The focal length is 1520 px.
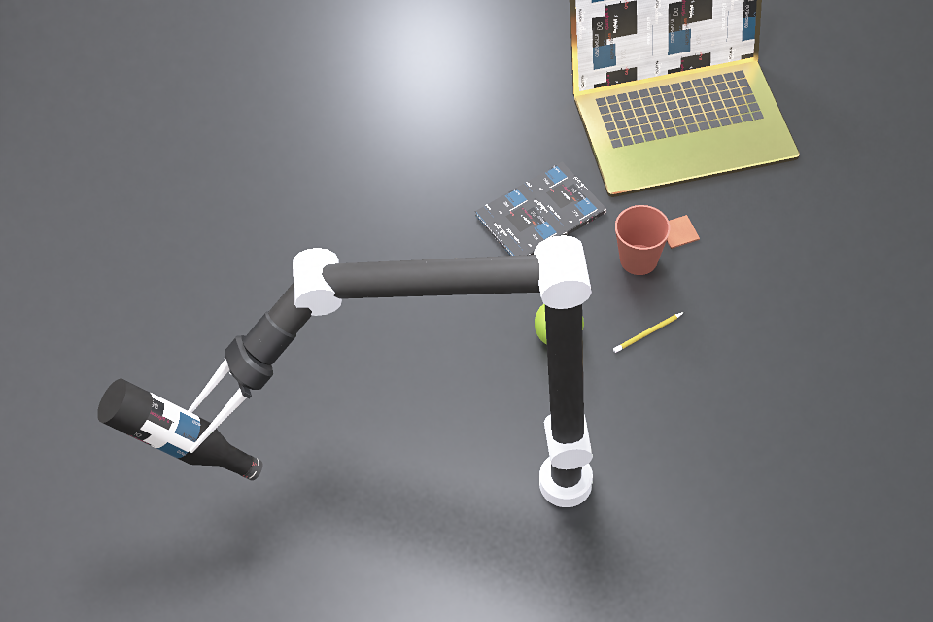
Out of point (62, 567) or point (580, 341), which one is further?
point (62, 567)

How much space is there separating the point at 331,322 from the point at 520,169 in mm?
422

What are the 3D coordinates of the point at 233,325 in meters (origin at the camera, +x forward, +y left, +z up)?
(2.372, 0.364, -0.022)

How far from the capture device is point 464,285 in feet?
5.845

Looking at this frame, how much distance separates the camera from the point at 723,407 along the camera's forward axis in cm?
226.4

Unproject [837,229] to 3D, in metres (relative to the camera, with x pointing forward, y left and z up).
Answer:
(2.437, -0.596, 0.130)

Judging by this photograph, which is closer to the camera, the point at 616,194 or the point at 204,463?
the point at 204,463

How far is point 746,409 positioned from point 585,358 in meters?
0.254

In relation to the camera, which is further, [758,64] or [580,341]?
[758,64]

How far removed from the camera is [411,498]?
2.198 m

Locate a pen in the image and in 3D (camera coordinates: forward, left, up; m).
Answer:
(646, 332), at (2.332, -0.277, -0.034)

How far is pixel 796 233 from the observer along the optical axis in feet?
7.991

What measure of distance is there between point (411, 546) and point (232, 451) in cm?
32.3

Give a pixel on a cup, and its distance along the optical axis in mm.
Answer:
(640,238), 2417 mm

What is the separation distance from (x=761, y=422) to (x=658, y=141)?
1.784 feet

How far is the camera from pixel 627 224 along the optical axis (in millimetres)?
2386

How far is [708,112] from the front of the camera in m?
2.564

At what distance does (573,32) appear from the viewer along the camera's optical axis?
2.506 m

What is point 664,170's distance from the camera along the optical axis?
2499mm
